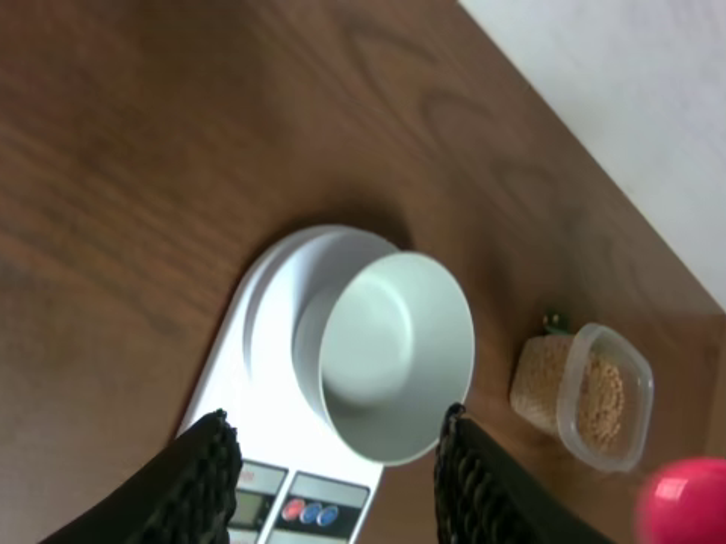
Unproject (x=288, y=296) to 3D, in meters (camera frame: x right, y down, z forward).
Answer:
(-0.043, 0.014, 0.281)

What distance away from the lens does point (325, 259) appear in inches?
11.66

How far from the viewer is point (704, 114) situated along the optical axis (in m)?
0.474

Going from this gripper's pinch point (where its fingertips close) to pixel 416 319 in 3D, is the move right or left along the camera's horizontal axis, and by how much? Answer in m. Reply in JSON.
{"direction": "right", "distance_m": 0.041}

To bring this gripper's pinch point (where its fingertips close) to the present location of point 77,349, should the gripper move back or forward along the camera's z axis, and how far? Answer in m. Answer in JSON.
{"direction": "forward", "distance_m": 0.152}

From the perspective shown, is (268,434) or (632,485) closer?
(268,434)

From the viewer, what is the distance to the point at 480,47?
45.0 centimetres

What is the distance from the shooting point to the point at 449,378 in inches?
12.55

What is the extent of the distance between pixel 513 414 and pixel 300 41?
38.9 centimetres

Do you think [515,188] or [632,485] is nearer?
[515,188]

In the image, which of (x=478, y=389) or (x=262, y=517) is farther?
(x=478, y=389)

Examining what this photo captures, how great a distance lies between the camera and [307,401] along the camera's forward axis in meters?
0.270

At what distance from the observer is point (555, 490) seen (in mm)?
547

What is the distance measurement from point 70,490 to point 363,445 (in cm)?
15.6

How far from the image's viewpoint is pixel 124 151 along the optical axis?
10.23 inches

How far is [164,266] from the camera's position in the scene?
27.4 cm

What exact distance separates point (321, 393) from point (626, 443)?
40.9 cm

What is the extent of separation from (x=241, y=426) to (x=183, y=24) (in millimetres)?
235

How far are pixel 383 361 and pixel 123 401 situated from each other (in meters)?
0.160

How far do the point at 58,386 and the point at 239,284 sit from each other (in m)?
0.112

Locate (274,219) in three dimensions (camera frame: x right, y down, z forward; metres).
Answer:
(-0.058, -0.034, 0.319)

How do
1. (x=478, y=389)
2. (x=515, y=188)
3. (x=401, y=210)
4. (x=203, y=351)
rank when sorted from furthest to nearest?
(x=515, y=188) → (x=478, y=389) → (x=401, y=210) → (x=203, y=351)

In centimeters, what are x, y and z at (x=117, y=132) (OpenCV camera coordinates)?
(-13.2, -7.5, 25.7)

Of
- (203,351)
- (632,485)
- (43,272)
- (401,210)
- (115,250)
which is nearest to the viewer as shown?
(43,272)

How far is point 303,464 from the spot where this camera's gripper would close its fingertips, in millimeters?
234

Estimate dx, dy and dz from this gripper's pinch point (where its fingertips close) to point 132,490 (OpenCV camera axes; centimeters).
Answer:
(-2.5, -0.5, -3.2)

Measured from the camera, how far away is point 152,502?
6.1cm
